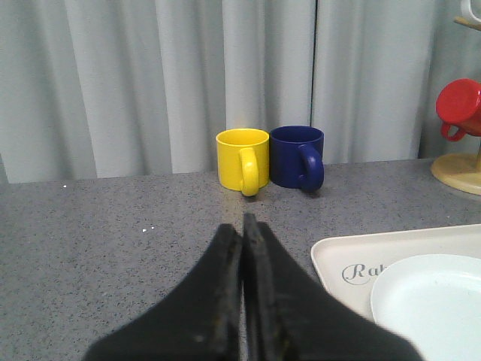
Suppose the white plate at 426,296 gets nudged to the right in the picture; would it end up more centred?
no

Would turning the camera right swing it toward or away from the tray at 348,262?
toward

